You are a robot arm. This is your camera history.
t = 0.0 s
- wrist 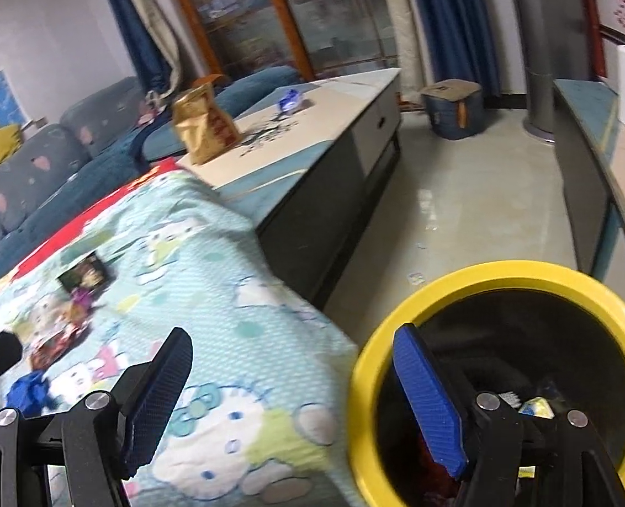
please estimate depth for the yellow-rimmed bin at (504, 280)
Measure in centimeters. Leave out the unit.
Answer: 28.6
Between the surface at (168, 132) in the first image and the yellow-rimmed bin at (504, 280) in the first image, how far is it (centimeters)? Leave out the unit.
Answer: 196.0
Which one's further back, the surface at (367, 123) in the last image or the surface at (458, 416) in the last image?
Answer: surface at (367, 123) in the last image
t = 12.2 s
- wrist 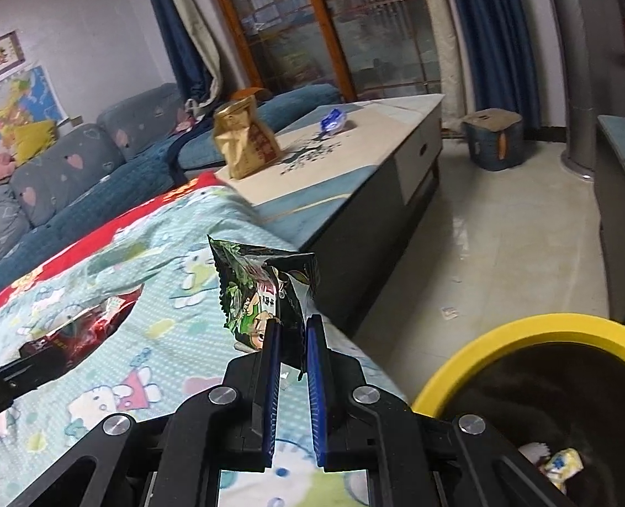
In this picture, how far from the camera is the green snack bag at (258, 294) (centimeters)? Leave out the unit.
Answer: 13.7
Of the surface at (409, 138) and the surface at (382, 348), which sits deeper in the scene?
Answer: surface at (409, 138)
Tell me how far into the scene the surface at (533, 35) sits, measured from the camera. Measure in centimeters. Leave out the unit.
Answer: 123.2
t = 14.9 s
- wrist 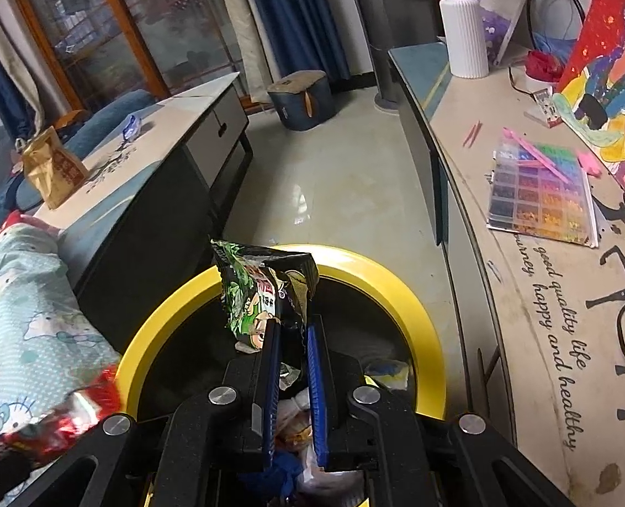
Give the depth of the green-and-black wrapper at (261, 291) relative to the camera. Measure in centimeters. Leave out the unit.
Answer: 13.3
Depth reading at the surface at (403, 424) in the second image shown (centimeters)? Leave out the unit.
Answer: 6.8
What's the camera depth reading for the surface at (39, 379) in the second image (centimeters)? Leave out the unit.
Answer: 13.7
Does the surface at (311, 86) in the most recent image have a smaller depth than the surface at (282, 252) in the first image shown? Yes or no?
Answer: No.
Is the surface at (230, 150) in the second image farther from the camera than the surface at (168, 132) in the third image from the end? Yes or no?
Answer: No.
